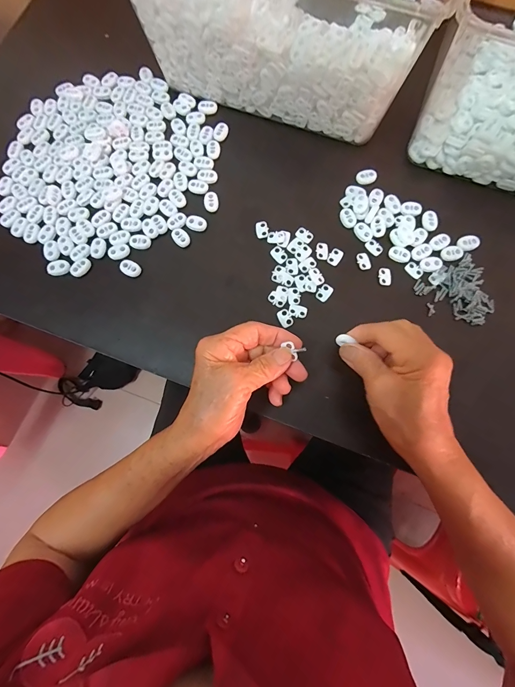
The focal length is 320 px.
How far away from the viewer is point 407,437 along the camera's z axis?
23.6cm

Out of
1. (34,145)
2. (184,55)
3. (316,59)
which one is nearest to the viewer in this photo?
(316,59)

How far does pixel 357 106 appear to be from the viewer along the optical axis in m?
0.33

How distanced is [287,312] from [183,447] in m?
0.16

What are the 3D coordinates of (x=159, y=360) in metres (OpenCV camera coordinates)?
(-0.099, 0.018, 0.323)

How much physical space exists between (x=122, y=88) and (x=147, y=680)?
1.773 ft

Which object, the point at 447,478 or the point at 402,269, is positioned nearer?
the point at 447,478

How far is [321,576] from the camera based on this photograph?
0.26 metres

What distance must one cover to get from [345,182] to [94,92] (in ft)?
1.05

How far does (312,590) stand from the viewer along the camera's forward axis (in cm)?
25.1

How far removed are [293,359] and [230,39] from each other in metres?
0.31

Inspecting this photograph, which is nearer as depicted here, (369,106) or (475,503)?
(475,503)

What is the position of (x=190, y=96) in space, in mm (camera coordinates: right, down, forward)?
(-79, -293, 380)

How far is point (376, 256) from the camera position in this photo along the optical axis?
1.121 feet

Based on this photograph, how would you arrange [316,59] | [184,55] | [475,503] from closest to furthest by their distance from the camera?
[475,503] < [316,59] < [184,55]

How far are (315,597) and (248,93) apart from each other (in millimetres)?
488

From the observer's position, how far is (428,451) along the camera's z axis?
232 mm

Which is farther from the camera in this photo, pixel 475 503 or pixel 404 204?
pixel 404 204

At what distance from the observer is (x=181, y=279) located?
0.34 m

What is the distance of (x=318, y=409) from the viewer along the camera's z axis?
1.015ft

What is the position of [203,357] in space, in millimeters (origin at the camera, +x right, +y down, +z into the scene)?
(-43, 11, 253)

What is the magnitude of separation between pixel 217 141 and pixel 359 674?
0.48 metres

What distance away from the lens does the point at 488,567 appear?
9.21 inches
